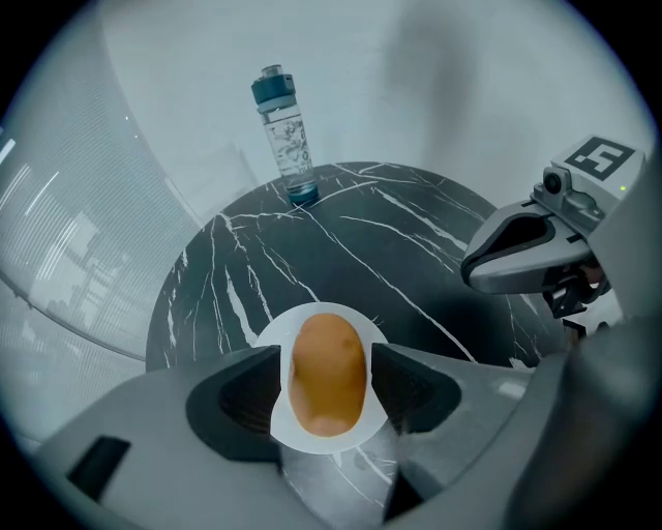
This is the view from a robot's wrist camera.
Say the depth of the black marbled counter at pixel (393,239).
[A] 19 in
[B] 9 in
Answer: [B]
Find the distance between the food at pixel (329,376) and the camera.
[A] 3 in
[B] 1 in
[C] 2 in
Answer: [A]
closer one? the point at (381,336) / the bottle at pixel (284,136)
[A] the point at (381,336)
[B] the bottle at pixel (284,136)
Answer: [A]
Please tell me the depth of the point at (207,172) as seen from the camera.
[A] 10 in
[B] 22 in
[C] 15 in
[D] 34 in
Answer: [B]
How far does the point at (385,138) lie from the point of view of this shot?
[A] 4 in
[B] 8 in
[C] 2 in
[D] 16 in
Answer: [D]
